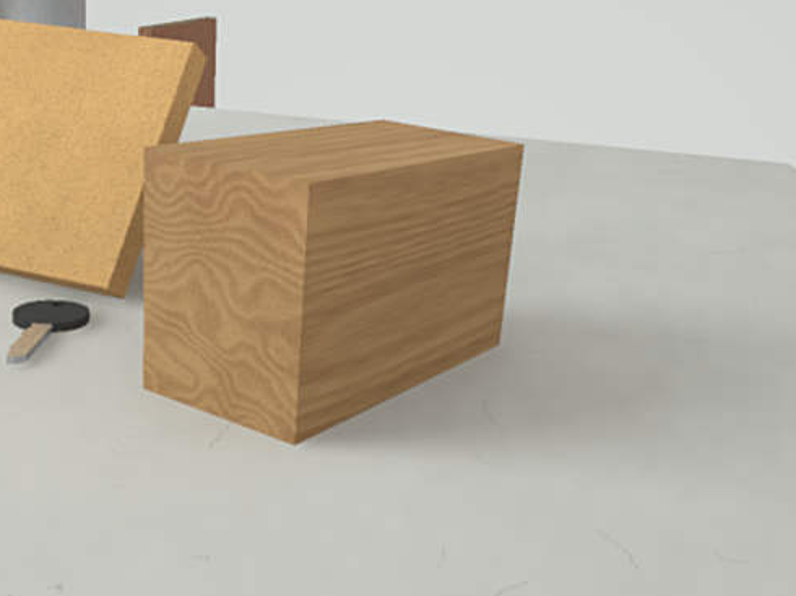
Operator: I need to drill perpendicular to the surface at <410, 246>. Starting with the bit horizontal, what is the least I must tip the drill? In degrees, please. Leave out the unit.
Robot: 0
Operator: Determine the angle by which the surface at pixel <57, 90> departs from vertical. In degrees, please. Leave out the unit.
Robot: 33
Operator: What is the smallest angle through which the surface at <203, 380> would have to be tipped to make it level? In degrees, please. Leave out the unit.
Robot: 90
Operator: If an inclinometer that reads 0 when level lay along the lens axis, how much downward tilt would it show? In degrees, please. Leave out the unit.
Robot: 17
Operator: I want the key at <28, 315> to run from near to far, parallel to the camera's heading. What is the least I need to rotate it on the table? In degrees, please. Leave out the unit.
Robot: 6
